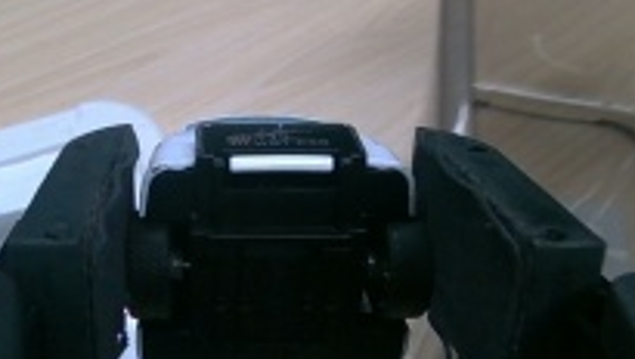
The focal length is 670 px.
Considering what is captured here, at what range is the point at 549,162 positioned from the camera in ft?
1.20

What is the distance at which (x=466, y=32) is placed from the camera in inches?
8.96

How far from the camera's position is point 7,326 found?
60 millimetres

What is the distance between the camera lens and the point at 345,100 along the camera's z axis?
378 millimetres

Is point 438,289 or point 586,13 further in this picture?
point 586,13

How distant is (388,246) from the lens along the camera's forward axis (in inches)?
3.75

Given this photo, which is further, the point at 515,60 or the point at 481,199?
the point at 515,60

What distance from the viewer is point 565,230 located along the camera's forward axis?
7.9 centimetres

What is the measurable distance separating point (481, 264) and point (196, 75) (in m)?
0.31

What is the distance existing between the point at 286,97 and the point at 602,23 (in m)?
0.16

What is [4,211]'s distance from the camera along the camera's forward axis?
0.31m

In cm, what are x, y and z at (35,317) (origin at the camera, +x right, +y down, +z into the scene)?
(-3.0, 1.5, 6.9)

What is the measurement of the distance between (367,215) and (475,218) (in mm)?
16

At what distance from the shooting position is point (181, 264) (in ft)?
0.30

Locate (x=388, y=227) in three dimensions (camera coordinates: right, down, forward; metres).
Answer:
(0.010, 0.007, 0.097)

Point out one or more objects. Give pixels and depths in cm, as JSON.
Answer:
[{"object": "toy car", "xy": [264, 304], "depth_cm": 9.4}]
